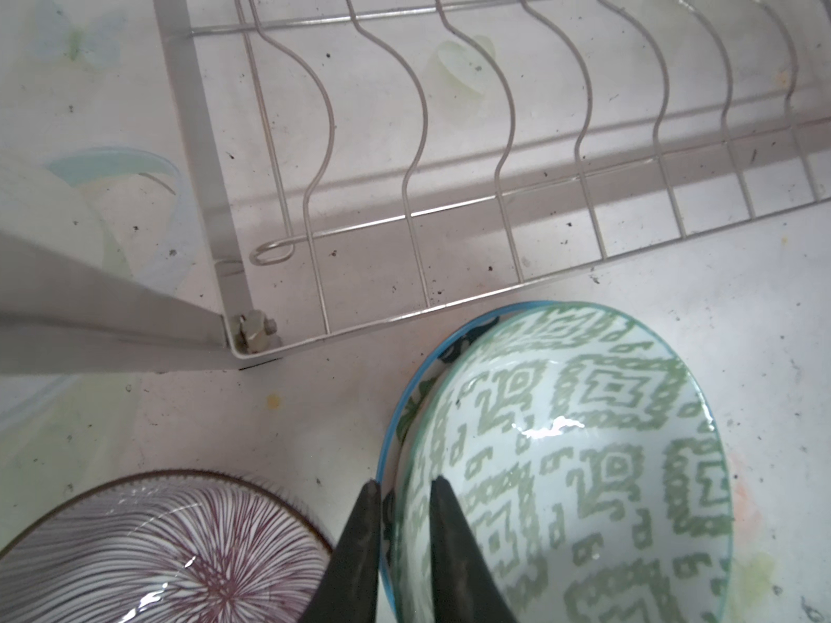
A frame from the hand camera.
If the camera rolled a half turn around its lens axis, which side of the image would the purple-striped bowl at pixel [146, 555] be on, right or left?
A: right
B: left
A
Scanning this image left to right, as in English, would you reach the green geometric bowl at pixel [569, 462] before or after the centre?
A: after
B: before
A
